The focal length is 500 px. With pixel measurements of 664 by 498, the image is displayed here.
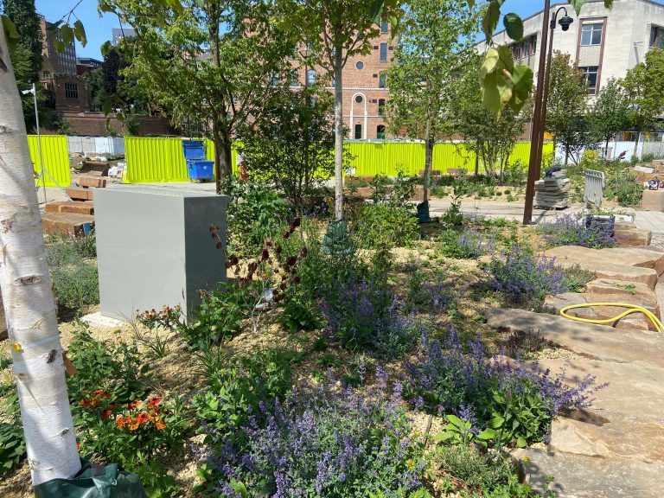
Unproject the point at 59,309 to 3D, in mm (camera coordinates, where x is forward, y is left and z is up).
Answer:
(5516, 3015, -664)

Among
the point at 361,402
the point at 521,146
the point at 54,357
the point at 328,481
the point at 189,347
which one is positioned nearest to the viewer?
the point at 54,357

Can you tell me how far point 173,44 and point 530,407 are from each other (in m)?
9.49

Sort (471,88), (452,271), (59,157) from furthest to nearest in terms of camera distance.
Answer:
(59,157) → (471,88) → (452,271)

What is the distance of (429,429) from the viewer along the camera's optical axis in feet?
9.84

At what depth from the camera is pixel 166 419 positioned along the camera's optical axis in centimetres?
285

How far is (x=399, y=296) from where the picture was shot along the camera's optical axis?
5297 mm

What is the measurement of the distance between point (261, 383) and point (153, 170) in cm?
2365

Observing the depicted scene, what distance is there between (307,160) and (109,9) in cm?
747

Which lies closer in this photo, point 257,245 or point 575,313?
point 575,313

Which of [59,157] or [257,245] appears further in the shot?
[59,157]

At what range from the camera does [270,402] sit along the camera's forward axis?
294 cm

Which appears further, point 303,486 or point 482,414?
point 482,414

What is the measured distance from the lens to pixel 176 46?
9805 mm

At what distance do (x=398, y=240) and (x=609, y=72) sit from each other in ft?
149

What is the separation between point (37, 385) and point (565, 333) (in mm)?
3988

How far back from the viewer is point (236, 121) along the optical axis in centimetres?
1118

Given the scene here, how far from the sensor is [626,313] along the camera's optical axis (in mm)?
4895

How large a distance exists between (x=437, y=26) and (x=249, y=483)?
12092 mm

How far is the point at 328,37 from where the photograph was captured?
7.88 m

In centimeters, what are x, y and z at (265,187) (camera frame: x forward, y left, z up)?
(803, 106, 100)

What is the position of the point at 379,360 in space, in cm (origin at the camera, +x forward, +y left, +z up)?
(383, -37, -85)

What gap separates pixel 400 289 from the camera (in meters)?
5.60
